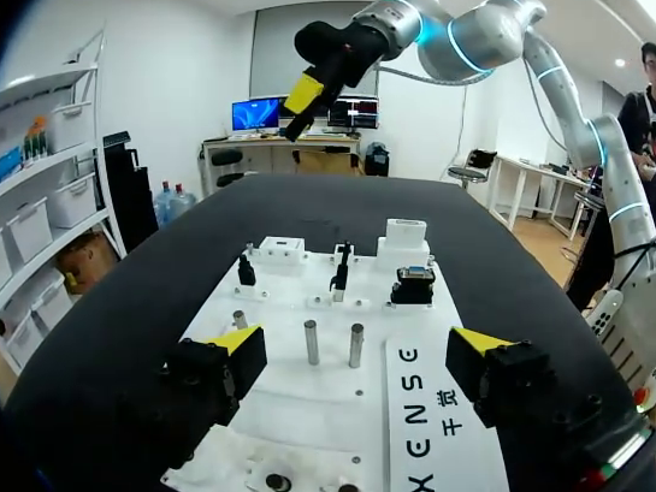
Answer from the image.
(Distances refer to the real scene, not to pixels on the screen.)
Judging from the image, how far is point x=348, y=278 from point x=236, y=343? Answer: 7.9 in
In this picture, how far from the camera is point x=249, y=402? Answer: 5.7 in
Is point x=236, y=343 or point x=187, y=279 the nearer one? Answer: point x=236, y=343
